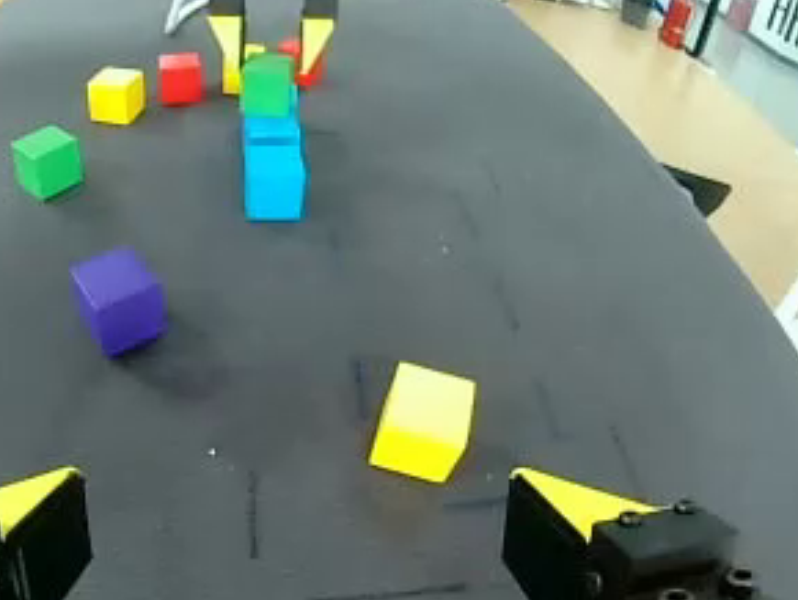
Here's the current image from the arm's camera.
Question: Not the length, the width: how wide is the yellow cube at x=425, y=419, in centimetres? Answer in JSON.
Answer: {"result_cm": 3.1}

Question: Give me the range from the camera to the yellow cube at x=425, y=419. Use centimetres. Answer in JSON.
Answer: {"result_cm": 19.4}

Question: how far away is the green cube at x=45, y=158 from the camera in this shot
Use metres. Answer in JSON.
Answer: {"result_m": 0.297}

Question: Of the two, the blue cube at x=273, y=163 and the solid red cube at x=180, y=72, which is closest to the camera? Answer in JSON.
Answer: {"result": "blue cube"}

